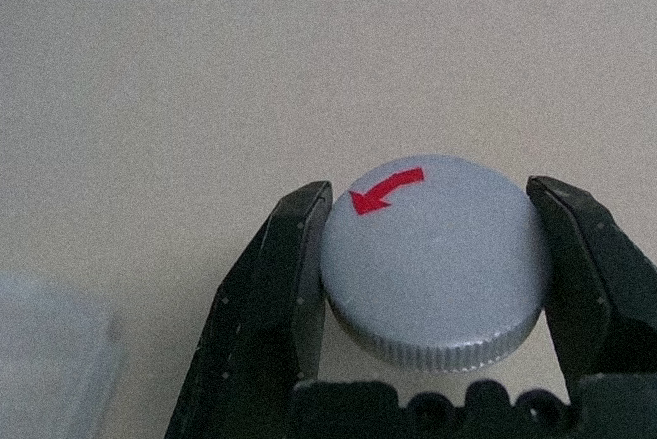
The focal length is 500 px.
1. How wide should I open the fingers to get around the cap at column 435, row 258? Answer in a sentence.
It measures about 4.7 cm.
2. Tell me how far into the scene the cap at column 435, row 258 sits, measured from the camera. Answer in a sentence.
The camera is 10.0 cm from the cap at column 435, row 258.
